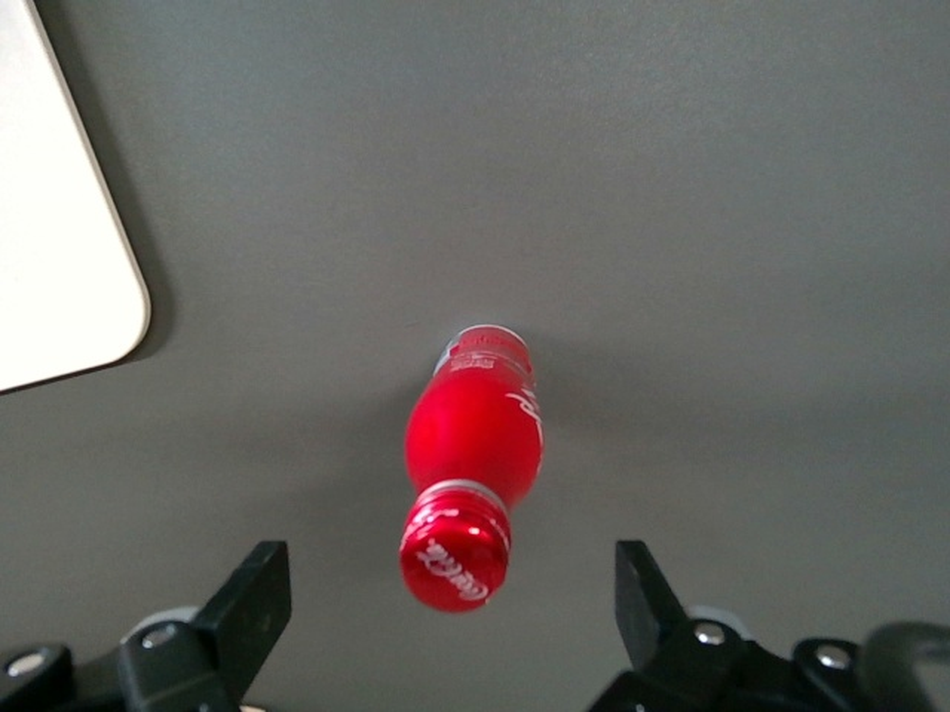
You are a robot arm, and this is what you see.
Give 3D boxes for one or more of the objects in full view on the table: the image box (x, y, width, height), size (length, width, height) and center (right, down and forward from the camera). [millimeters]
1. red bottle: [399, 325, 144, 288]; [42, 36, 182]; [2, 17, 217] mm

